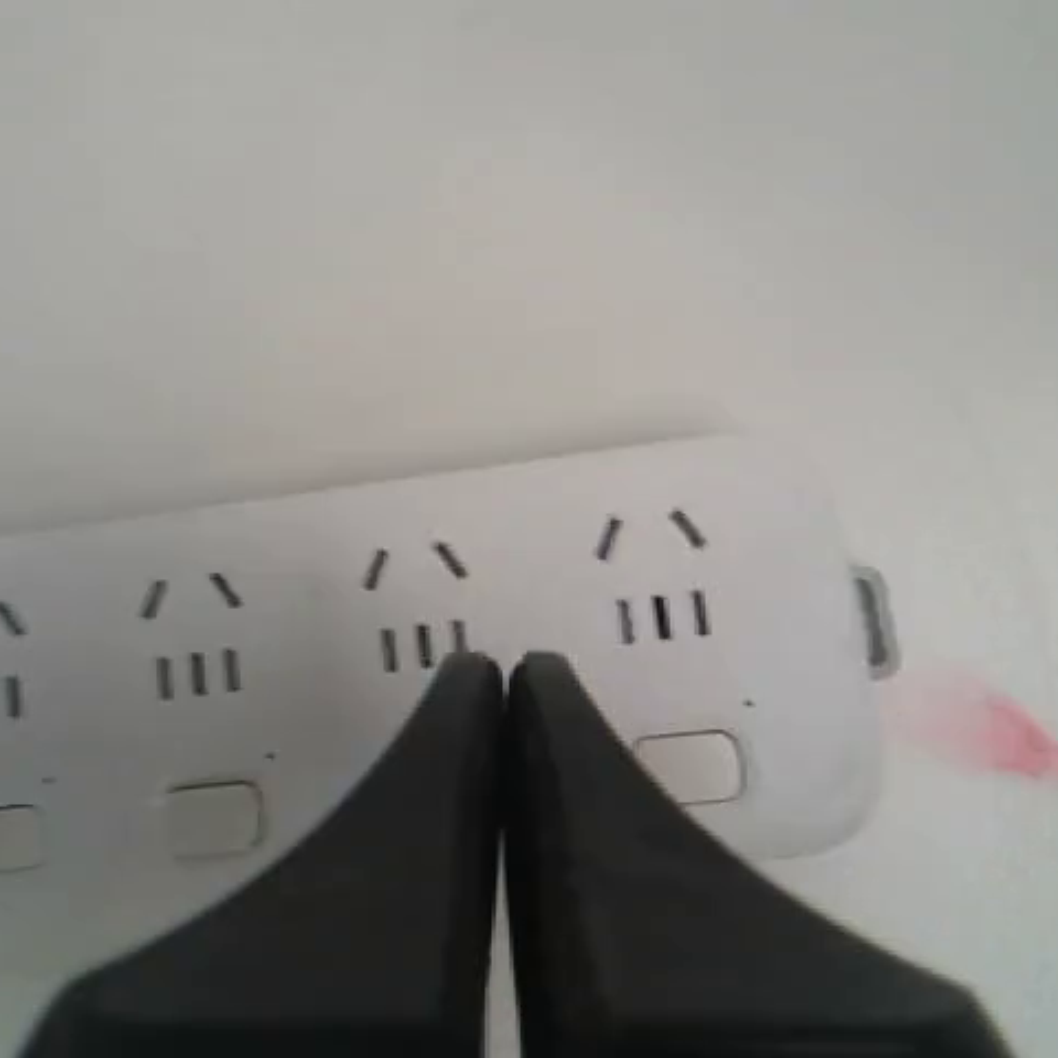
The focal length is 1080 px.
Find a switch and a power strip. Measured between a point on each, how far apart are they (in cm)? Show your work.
Switch: at (214, 821), depth ≈ 19.4 cm
Power strip: at (62, 737), depth ≈ 20.0 cm
Offset across the image ≈ 3.2 cm
Depth offset = 20.0 - 19.4 = 0.6 cm
Straight-line distance = √(offset across the image² + depth offset²) = √(3.2² + 0.6²) = 3.3 cm
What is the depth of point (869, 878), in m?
0.20
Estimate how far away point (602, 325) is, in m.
0.21
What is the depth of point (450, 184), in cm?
21.8
